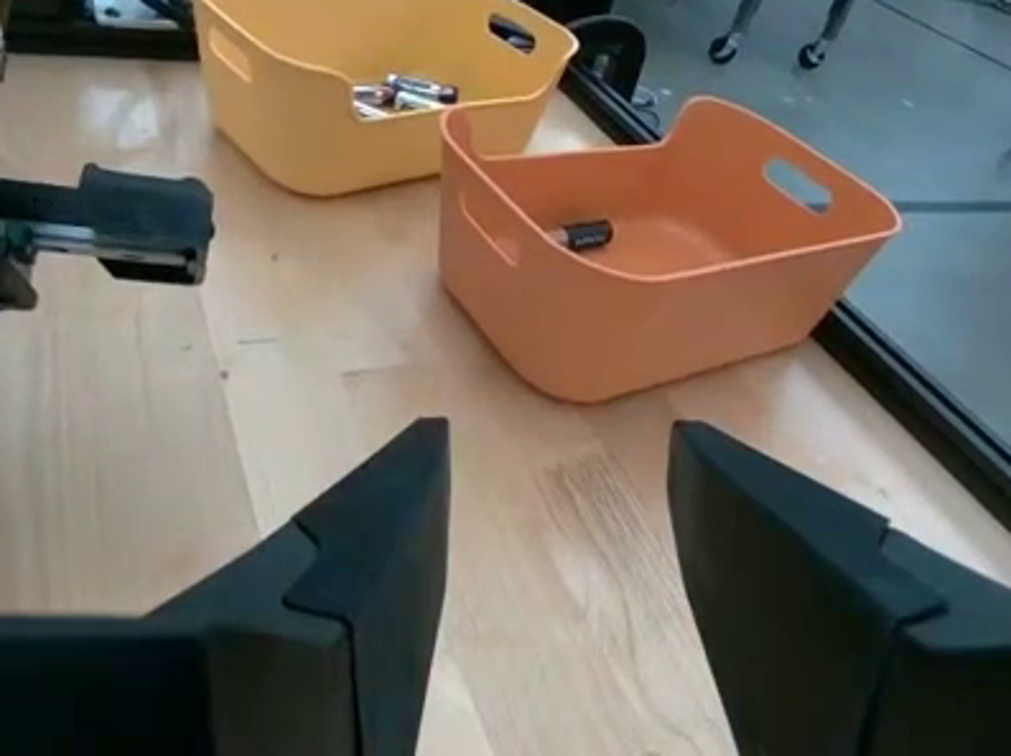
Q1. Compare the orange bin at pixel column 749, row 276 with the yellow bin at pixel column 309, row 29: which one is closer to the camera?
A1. The orange bin, it seems.

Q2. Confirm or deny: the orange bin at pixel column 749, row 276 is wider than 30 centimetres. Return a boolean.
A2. false

